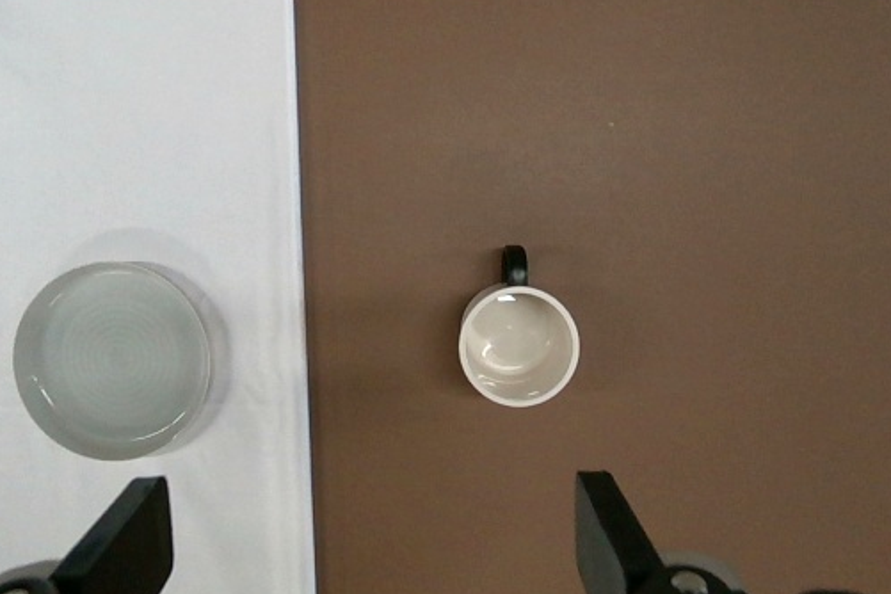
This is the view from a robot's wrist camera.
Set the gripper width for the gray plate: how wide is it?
18.7 centimeters.
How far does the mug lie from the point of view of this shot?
62.5 centimeters.
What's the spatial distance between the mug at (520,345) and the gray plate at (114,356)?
37.6 centimeters.
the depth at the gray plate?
63.9 centimeters.
